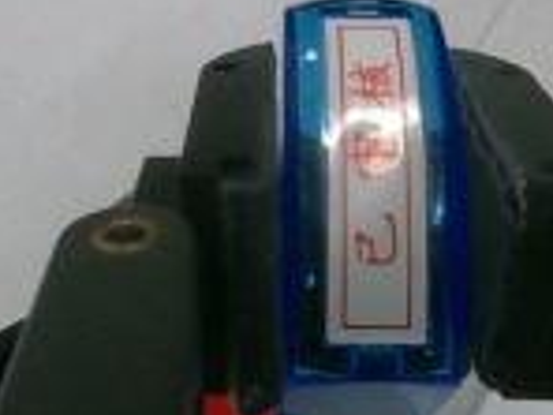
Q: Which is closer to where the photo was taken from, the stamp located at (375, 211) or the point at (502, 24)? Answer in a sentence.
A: That would be the stamp located at (375, 211).
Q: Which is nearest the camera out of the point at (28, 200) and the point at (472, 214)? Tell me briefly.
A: Should be the point at (472, 214).
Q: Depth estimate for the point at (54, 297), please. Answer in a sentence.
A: It's roughly 7.1 cm from the lens.
